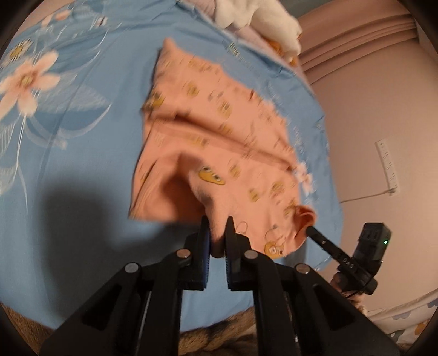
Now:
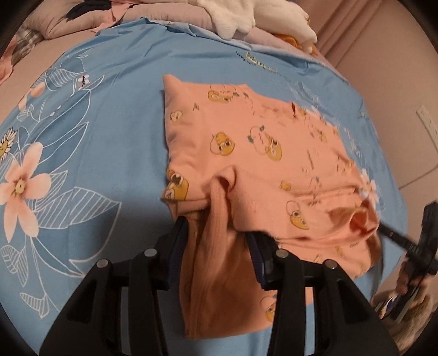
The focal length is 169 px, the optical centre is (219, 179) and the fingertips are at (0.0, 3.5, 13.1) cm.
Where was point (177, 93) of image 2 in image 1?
[172, 50]
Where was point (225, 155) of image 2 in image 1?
[190, 96]
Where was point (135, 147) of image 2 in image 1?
[131, 75]
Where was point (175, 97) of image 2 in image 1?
[169, 52]
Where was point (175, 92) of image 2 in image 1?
[170, 49]
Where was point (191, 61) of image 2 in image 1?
[186, 36]
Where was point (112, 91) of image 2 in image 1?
[123, 36]
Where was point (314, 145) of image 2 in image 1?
[259, 122]
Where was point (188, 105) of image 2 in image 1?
[176, 60]
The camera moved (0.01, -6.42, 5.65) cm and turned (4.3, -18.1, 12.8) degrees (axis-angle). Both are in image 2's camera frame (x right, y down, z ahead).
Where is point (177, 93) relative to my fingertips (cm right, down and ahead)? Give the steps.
Match in image 1: (172, 50)
Lens distortion: too large to triangulate
Estimated depth ≈ 14.6 cm
Right of the camera ≈ -4.1 cm
Down from the camera ≈ -8.4 cm
From the fingertips = (right, down, depth) − fingertips = (-4.1, -8.4, 14.6) − (0.0, 3.5, 13.1) = (-4.1, -11.9, 1.5) cm
Between the fingers? no
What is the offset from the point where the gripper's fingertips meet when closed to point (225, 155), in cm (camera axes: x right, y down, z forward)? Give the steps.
Match in image 1: (190, 96)
Lens distortion: too large to triangulate
Estimated depth ≈ 14.0 cm
Right of the camera = (x − centre x) × depth ÷ focal length = (225 − 219) × 14.0 ÷ 169 = 0.5 cm
Down from the camera = (y − centre y) × depth ÷ focal length = (155 − 179) × 14.0 ÷ 169 = -2.0 cm
From the fingertips = (right, down, depth) − fingertips = (0.5, -2.0, 14.0) − (0.0, 3.5, 13.1) = (0.5, -5.5, 0.9) cm
Between the fingers? no
